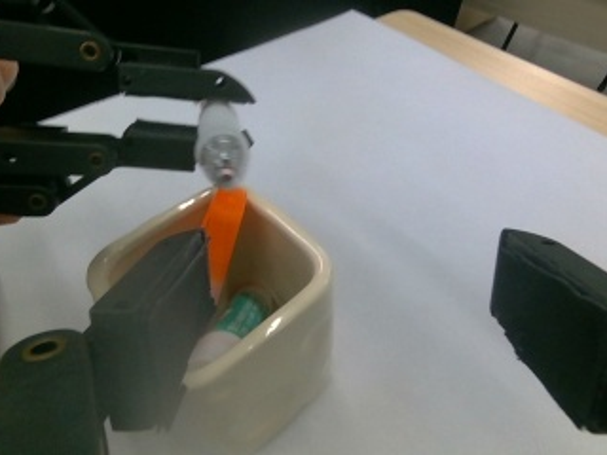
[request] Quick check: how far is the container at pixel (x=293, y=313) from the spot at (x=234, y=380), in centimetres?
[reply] About 3 cm.
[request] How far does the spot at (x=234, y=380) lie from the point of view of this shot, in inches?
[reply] About 6 in.
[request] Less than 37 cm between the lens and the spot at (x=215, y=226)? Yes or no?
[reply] Yes.
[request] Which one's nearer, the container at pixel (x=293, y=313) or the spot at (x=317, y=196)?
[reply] The container at pixel (x=293, y=313).
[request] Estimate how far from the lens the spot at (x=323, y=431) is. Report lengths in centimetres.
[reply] About 23 cm.
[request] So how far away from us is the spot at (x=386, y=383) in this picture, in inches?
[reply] About 9 in.
